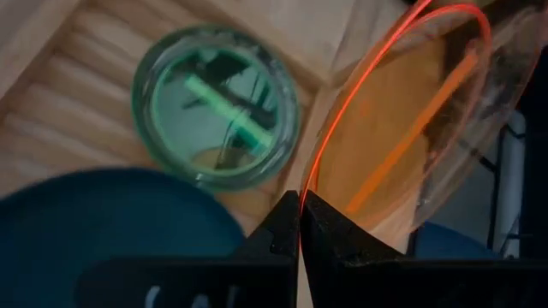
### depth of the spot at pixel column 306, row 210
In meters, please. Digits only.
0.088

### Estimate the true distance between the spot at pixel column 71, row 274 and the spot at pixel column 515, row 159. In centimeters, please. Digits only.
270.1

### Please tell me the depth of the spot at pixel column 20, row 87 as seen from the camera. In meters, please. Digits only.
0.199

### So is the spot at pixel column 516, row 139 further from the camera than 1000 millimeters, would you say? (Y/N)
Y

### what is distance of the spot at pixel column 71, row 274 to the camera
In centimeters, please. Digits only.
18.8

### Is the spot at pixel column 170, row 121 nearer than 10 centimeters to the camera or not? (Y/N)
N

